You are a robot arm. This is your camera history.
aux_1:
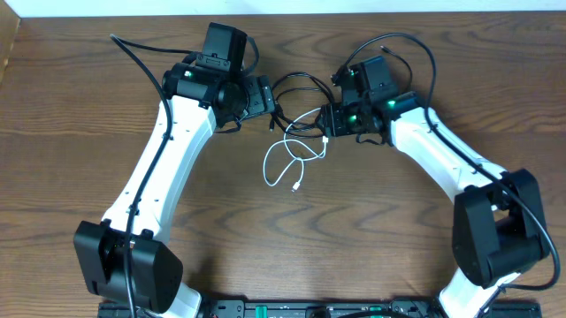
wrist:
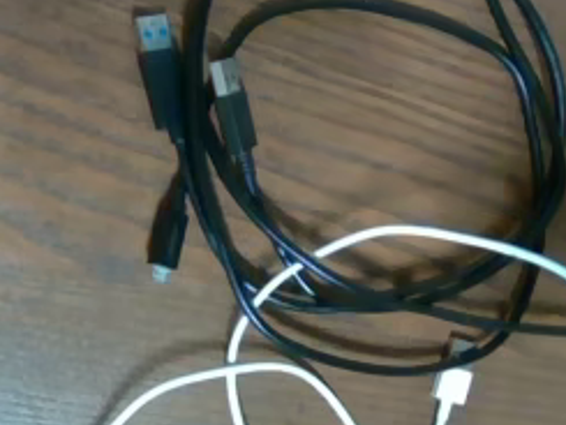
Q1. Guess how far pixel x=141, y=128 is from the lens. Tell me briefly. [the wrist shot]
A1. Pixel x=141, y=128 is at a depth of 27.2 centimeters.

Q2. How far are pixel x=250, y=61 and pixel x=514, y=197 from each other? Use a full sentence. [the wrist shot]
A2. The actual distance between pixel x=250, y=61 and pixel x=514, y=197 is close to 12.6 centimeters.

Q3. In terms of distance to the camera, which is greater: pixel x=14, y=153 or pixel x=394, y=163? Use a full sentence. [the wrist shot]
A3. Of pixel x=14, y=153 and pixel x=394, y=163, the more distant from the viewpoint is pixel x=394, y=163.

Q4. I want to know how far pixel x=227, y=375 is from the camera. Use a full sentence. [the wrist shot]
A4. The distance from the camera to pixel x=227, y=375 comes out to 28.4 centimeters.

